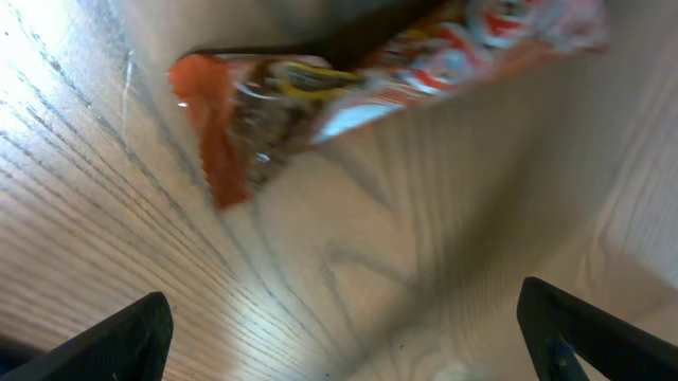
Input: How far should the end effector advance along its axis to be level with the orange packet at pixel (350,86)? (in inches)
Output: Approx. 1.8 inches.
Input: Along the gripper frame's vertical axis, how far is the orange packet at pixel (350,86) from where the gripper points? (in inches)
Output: Up by 2.2 inches.
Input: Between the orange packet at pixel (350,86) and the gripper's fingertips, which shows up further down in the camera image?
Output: The gripper's fingertips.
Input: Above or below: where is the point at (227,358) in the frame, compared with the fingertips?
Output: Below.
